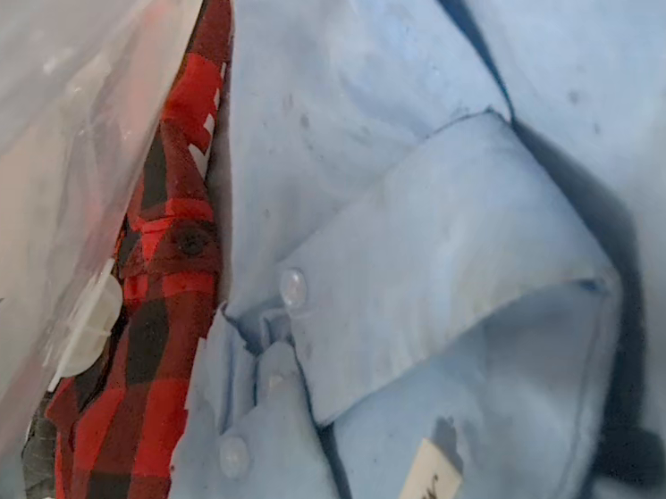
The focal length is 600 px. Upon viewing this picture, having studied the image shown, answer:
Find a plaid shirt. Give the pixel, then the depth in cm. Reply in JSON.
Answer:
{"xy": [131, 367], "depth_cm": 31.3}

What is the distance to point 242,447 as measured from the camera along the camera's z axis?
7.33 inches

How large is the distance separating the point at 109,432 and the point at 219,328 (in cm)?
12.4

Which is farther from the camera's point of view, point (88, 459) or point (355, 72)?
point (88, 459)

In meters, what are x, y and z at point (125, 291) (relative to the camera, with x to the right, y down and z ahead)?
(-0.107, 0.020, 0.343)

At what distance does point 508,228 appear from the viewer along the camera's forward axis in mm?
99

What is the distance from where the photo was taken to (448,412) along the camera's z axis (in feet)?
0.373

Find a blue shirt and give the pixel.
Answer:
(642,69)

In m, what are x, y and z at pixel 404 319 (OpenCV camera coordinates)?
(0.015, 0.013, 0.123)

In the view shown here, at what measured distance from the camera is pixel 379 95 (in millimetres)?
134

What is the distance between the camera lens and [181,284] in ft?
1.000

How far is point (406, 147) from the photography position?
0.434ft

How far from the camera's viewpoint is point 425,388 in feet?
0.399

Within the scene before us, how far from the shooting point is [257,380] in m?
0.193

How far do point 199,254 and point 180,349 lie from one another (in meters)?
0.043

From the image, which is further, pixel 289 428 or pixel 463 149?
pixel 289 428

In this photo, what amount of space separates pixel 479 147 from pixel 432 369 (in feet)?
0.141

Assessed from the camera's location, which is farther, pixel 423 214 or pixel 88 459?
pixel 88 459

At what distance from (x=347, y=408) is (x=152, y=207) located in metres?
0.208
